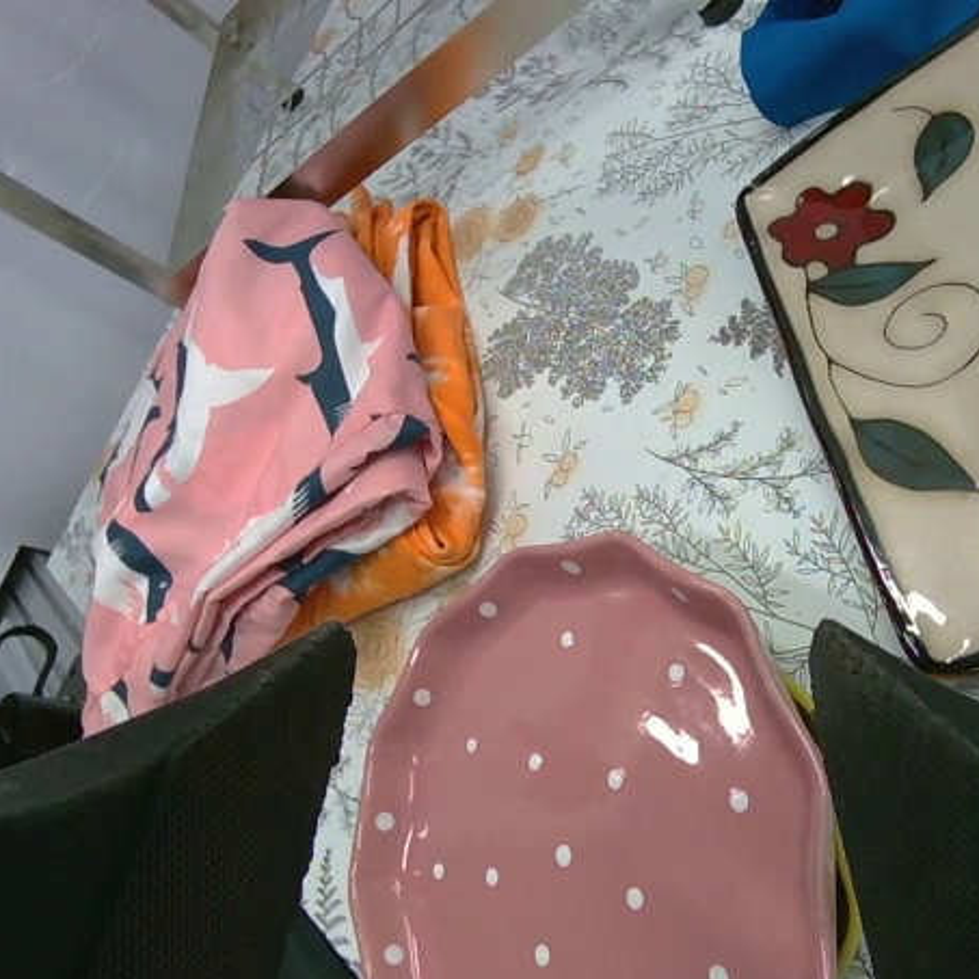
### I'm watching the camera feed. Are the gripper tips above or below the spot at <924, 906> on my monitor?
In the frame, the gripper tips are above the spot at <924, 906>.

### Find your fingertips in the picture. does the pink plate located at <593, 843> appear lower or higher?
In the picture, the pink plate located at <593, 843> appears lower than the fingertips.

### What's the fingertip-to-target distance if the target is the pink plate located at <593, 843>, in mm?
Around 140 millimetres, I'd say.

